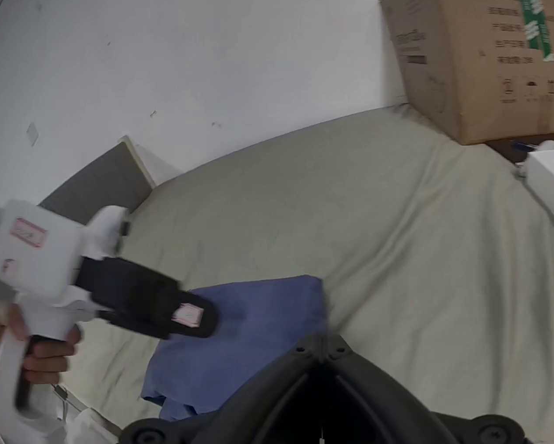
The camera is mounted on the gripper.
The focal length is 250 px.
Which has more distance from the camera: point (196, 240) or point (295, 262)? Point (196, 240)
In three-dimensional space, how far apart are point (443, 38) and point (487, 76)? Around 14.0cm
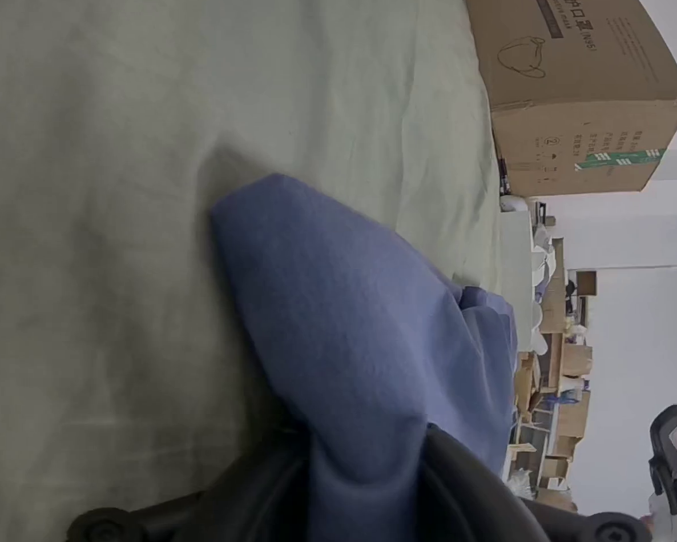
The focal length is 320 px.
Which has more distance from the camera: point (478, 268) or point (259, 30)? Point (478, 268)
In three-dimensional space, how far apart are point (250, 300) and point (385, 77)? Around 15.1cm
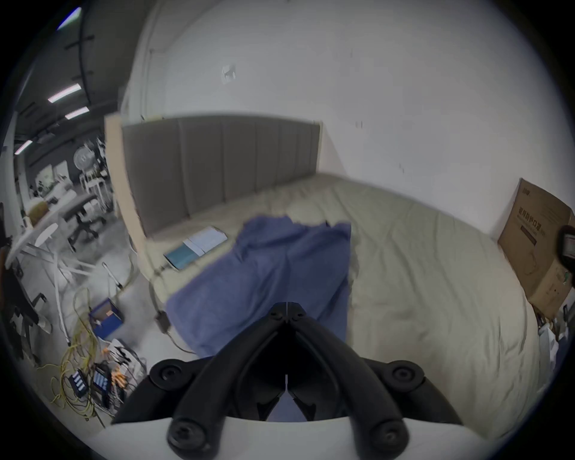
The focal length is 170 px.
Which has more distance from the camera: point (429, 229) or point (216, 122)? Point (429, 229)
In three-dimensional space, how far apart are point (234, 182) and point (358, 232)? Around 49.0cm
